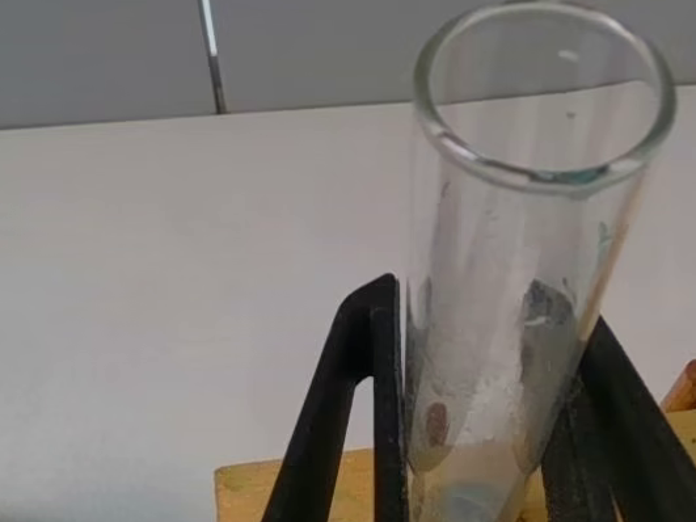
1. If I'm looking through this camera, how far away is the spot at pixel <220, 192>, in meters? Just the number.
0.315
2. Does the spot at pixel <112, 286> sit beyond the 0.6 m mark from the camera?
no
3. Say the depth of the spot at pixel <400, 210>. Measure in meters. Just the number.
0.310
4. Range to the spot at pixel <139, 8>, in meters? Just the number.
0.296
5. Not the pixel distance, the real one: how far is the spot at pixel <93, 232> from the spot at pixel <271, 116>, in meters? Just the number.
0.084
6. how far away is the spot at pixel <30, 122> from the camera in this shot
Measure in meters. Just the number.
0.332
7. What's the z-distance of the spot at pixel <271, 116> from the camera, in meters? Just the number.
0.339
